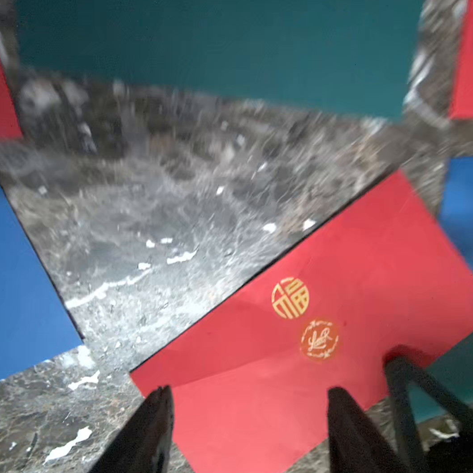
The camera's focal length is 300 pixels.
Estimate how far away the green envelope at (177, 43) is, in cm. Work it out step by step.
Actual span ≈ 21.9 cm
Edge pixels: (19, 43), (415, 43)
Span in pixels = 415 − 19 = 396 px
Depth = focal length × actual span ÷ span in pixels = 300 × 21.9 ÷ 396 = 16.6 cm
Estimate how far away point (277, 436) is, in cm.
21.3
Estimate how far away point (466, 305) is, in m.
0.202
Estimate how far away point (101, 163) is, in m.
0.156
